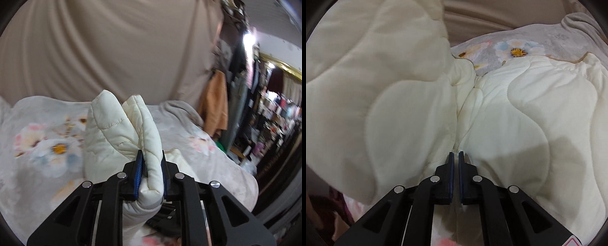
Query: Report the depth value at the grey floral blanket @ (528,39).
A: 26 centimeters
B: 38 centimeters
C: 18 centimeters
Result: A: 26 centimeters
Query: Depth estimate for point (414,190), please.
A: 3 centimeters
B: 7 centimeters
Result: B: 7 centimeters
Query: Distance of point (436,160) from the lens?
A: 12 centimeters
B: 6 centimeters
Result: A: 12 centimeters
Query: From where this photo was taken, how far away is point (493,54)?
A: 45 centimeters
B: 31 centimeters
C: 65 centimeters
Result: B: 31 centimeters
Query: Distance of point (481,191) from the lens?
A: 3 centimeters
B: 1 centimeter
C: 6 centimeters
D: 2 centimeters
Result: C: 6 centimeters
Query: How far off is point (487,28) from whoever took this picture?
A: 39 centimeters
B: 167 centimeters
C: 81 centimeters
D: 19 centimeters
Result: A: 39 centimeters
